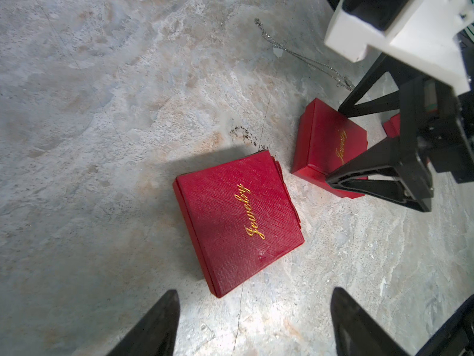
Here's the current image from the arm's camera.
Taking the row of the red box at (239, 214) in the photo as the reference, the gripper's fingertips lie below it.
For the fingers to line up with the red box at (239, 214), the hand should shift 0.012 meters to the left.
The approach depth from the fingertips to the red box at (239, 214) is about 0.066 meters.
